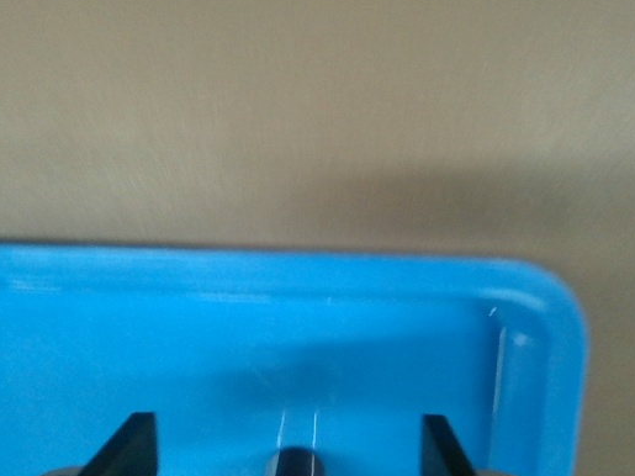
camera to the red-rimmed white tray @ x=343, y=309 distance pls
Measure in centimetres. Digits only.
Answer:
no red-rimmed white tray in this image
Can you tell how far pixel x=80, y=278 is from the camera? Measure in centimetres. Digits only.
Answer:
19.0
